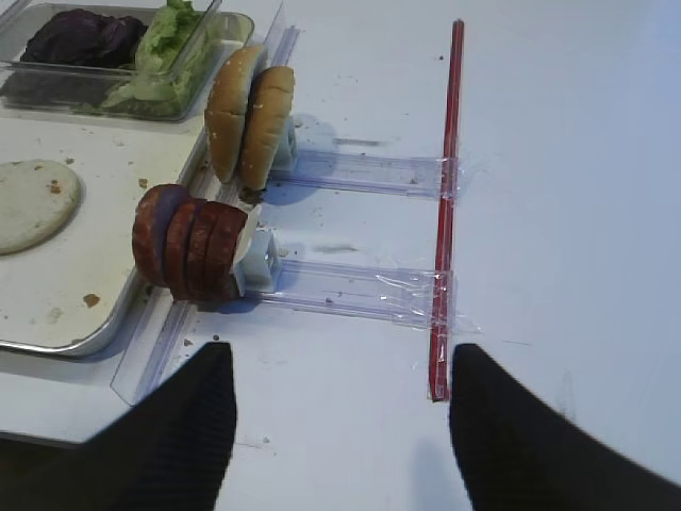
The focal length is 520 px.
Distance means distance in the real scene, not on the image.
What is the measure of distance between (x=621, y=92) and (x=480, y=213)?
19.6 cm

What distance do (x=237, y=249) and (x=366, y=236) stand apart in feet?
0.342

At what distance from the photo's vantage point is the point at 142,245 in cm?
28.8

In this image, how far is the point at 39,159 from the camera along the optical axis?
0.427 metres

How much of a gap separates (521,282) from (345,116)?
20.9 centimetres

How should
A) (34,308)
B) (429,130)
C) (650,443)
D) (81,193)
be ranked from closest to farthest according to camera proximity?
(650,443)
(34,308)
(81,193)
(429,130)

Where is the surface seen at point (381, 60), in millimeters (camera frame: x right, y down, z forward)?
(37, -172, 501)

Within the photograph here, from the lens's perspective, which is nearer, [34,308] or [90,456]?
[90,456]

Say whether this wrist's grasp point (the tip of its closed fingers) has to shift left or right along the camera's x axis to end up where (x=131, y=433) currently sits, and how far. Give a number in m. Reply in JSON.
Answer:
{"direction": "left", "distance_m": 0.032}

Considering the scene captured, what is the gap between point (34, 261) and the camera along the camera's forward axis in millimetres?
364

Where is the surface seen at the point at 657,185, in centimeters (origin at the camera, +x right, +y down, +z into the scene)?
(23.3, -4.0, 38.9)

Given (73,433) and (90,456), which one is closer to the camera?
(90,456)

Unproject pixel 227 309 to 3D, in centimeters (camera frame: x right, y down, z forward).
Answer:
(-7.6, 4.5, 33.8)

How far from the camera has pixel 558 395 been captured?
296mm

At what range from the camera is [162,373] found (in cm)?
31.2

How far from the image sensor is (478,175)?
40.3 centimetres

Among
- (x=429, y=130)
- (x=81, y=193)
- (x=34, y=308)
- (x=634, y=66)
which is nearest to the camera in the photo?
(x=34, y=308)

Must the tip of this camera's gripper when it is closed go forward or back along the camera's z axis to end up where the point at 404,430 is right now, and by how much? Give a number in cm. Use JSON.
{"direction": "forward", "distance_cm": 16.6}

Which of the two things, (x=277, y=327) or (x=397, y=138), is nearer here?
(x=277, y=327)

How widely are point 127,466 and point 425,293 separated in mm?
282

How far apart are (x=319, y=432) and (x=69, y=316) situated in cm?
17.9

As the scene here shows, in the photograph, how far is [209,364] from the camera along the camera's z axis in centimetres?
10.5

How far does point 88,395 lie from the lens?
30.6cm

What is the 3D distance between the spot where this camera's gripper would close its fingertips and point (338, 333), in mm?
207

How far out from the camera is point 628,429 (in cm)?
28.3

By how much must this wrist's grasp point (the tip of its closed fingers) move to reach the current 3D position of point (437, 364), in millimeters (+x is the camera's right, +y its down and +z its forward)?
(56, 41, 187)

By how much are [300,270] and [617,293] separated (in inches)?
8.11
